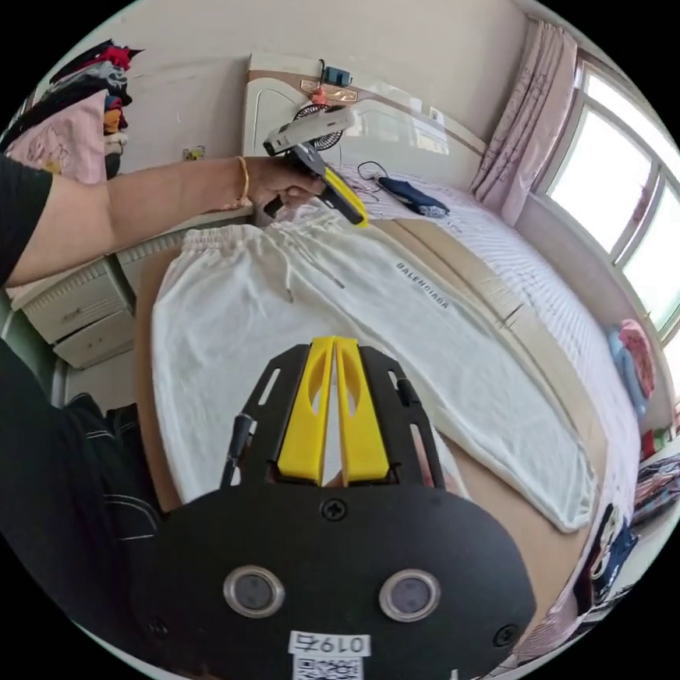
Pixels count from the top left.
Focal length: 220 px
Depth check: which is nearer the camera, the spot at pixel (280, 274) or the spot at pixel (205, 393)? The spot at pixel (205, 393)
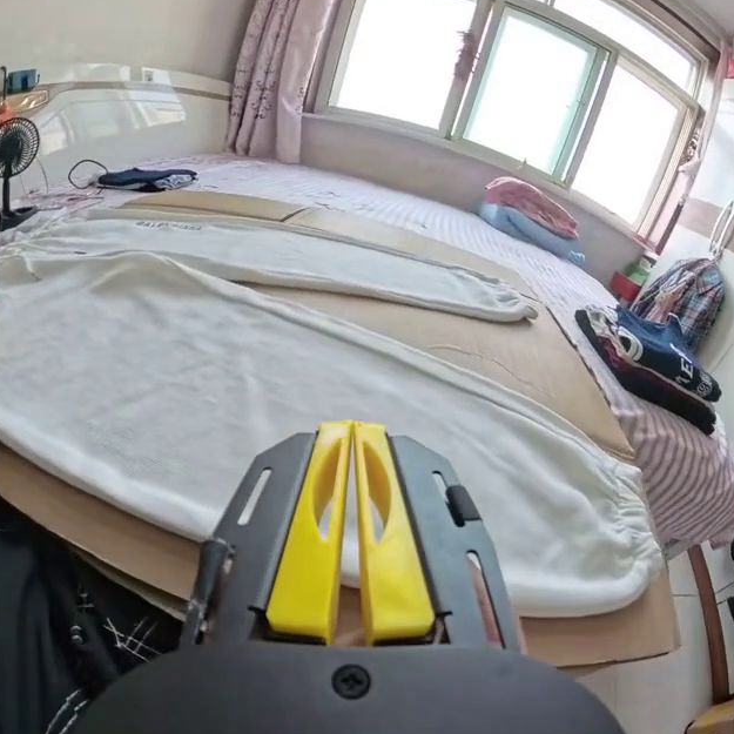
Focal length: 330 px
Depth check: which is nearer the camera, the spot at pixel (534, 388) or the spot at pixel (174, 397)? The spot at pixel (174, 397)
